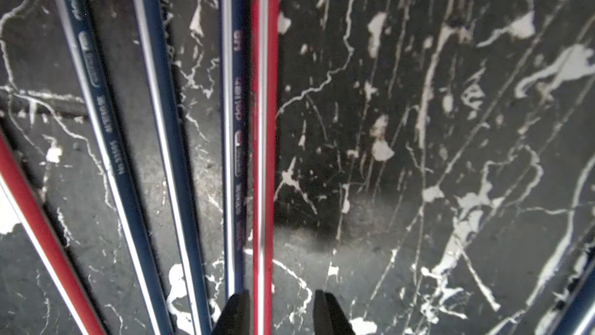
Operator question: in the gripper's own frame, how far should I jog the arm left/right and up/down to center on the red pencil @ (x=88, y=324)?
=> Left: 8.4 cm; down: 3.4 cm
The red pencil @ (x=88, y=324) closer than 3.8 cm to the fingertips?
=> No
